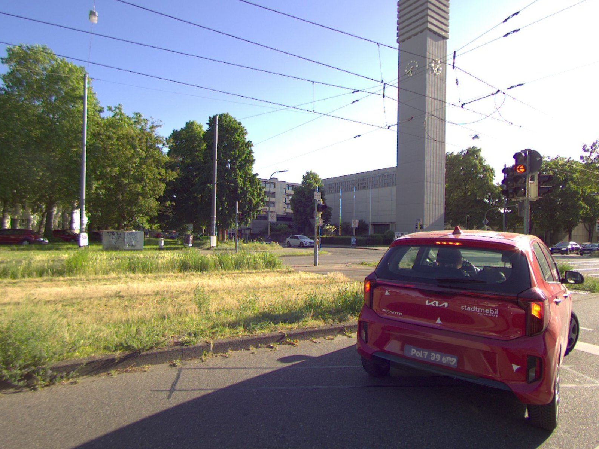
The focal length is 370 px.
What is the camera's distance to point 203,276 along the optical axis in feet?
32.9

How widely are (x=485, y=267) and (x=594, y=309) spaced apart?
646 centimetres

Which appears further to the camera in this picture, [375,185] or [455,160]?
[375,185]

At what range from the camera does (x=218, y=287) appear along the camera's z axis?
836 centimetres

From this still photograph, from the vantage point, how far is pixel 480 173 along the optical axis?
66.5m

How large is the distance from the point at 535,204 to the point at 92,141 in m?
66.2

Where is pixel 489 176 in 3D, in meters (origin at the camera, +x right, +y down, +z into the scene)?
(32.84, -8.06, 65.86)

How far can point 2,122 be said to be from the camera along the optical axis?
29220mm

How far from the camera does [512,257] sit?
3011mm

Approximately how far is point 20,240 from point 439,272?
3393cm

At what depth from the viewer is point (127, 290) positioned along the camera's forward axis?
765 cm

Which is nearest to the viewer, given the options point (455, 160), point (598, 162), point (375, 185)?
point (598, 162)

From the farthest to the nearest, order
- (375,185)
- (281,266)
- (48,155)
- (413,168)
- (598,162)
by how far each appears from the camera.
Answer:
(375,185) → (413,168) → (598,162) → (48,155) → (281,266)

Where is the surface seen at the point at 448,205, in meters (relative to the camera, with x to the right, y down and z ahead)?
(27.38, -3.37, 69.44)

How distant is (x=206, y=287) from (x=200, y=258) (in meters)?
3.98

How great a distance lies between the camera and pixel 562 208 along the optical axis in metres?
62.4

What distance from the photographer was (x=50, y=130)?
31.7 m

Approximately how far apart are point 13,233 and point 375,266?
36.4 m

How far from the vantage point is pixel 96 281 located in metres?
8.76

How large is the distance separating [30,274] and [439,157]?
56.2m

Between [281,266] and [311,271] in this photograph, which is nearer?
[311,271]

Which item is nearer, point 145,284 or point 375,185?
point 145,284

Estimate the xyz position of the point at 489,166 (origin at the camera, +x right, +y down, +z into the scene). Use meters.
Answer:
(33.74, -9.86, 67.52)
